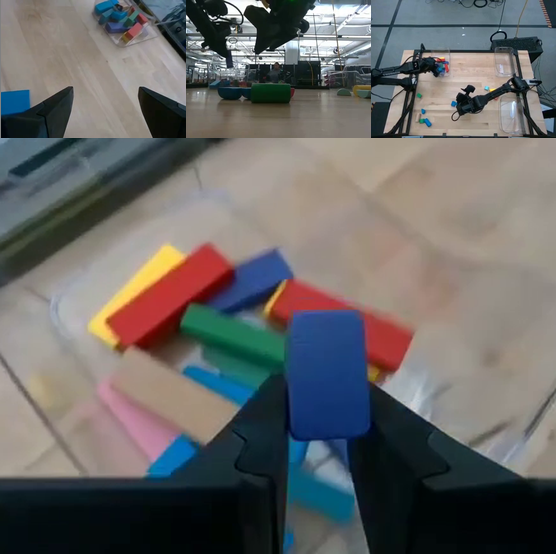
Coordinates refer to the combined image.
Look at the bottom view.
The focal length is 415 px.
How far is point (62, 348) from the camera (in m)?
0.256
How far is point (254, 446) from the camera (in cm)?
6.9
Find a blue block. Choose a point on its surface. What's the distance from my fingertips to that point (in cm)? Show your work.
Where the fingertips would meet: pixel (314, 401), depth ≈ 11.0 cm
Blue block: pixel (327, 371), depth ≈ 7.7 cm
Ahead = object depth - fingertip depth = 7.7 - 11.0 = -3.3 cm
Right of the fingertips ≈ -0.1 cm
Down from the fingertips ≈ -1.1 cm
Distance = √(ahead² + right² + down²) = √((-3.3)² + (-0.1)² + (-1.1)²) = 3.5 cm
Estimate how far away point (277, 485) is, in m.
0.065
